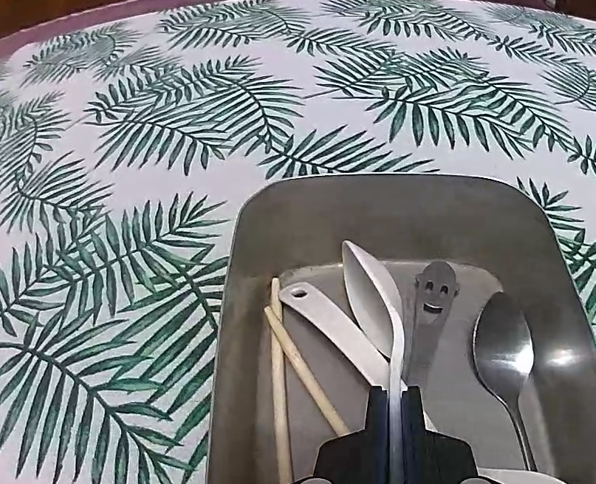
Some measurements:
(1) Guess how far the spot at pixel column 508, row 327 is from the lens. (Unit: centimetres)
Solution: 17.0 cm
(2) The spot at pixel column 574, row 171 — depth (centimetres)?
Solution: 26.4 cm
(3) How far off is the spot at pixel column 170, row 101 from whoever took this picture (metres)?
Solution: 0.360 m
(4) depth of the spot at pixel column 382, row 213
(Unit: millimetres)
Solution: 195 mm
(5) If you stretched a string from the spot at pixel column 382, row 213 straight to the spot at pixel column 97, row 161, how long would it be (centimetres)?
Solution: 22.6 cm
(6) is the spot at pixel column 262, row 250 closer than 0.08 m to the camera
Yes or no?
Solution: No
